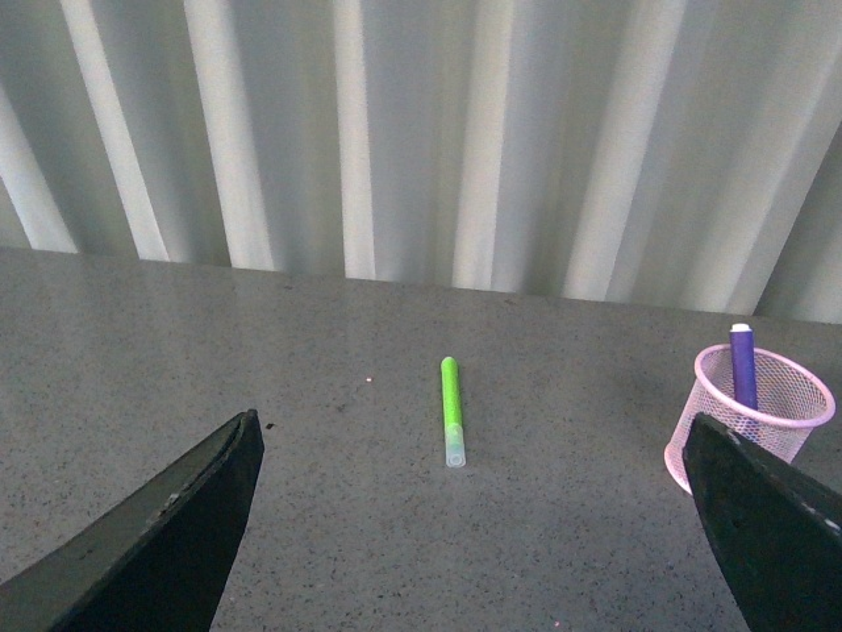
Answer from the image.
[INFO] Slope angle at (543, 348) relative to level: 0 degrees
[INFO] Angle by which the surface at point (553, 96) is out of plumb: 2 degrees
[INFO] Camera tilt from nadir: 59 degrees
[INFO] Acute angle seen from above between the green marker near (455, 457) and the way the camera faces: 2 degrees
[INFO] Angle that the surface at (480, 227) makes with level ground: 84 degrees
